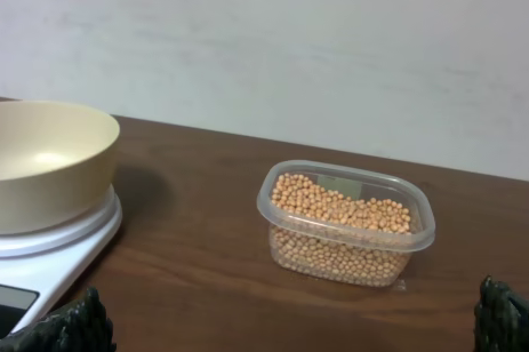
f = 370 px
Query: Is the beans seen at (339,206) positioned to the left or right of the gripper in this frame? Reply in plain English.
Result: From the hand's current position, the beans seen at (339,206) are to the right.
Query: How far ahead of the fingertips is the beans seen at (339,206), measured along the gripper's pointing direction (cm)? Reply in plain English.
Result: To be level with the beans seen at (339,206), the gripper must still advance 25.6 centimetres.
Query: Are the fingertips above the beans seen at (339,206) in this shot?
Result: No.
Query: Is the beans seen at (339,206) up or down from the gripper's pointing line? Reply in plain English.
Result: In the end effector's frame, the vertical direction toward the beans seen at (339,206) is down.
